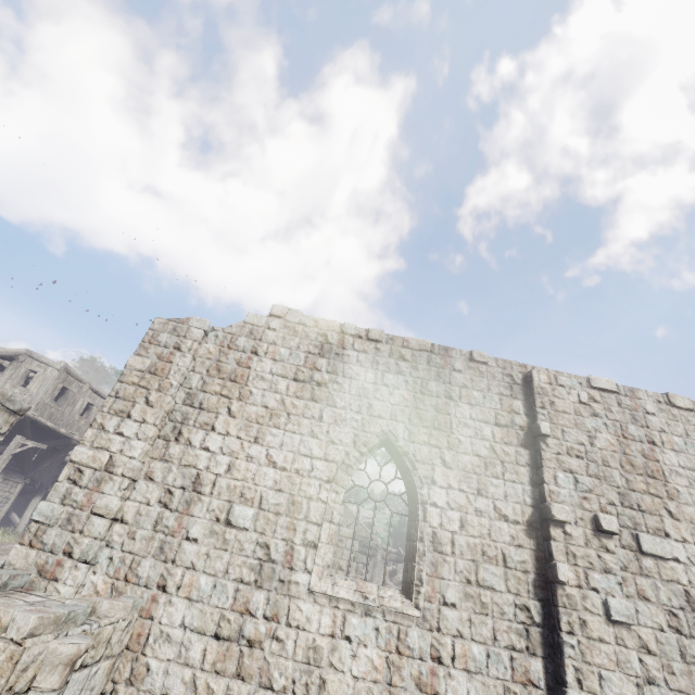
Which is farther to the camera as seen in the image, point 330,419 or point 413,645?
point 330,419

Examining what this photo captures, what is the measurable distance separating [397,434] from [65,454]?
2572 cm

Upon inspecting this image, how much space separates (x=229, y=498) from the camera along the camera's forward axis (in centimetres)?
707

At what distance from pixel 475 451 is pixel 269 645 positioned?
214 inches

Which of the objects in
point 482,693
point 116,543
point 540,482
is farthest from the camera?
point 540,482

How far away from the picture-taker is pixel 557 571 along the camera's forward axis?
21.2 ft

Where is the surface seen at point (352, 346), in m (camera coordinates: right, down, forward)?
(0.13, -0.01, 9.20)

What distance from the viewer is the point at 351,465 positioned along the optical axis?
25.2ft

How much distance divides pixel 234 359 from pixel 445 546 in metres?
6.27

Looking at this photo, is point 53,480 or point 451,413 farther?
point 53,480

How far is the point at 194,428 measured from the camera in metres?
7.71

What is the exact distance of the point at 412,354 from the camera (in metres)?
9.20

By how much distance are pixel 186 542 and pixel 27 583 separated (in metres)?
2.44

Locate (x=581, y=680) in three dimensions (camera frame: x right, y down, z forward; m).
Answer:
(3.86, 5.49, 5.73)

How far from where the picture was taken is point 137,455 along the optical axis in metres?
7.04

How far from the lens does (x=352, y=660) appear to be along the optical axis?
593 centimetres

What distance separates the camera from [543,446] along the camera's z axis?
310 inches

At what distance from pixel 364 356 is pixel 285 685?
6453 millimetres

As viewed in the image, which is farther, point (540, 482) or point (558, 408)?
point (558, 408)

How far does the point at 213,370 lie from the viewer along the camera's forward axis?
8.45 meters

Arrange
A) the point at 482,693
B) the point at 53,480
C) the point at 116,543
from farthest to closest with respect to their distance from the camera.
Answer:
the point at 53,480, the point at 116,543, the point at 482,693

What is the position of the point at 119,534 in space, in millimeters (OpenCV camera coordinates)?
(-4307, 3546, 6578)

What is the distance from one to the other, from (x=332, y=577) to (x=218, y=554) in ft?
7.31
